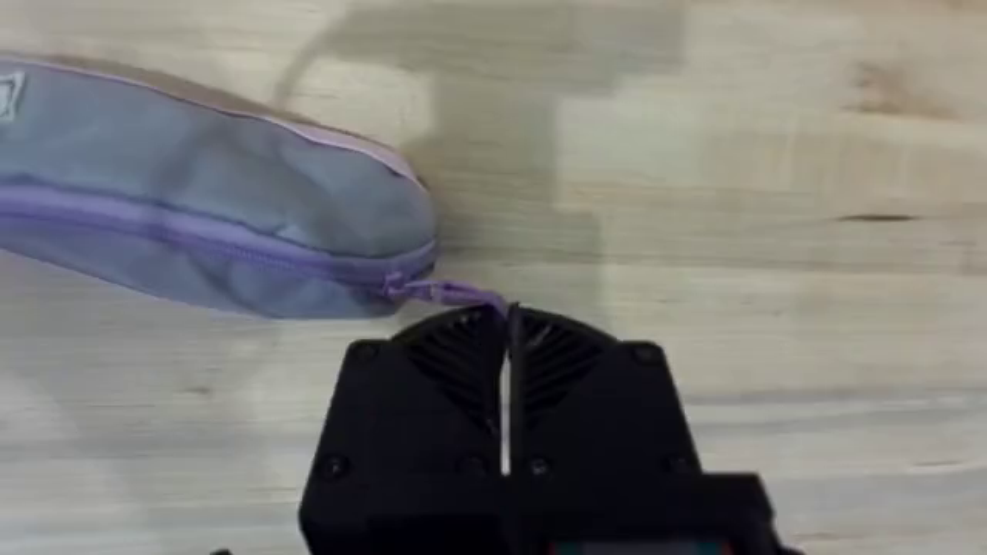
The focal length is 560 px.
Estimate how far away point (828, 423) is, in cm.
37.7
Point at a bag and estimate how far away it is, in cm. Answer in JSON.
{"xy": [224, 208], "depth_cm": 20.0}
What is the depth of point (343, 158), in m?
0.226
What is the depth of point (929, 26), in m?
0.306
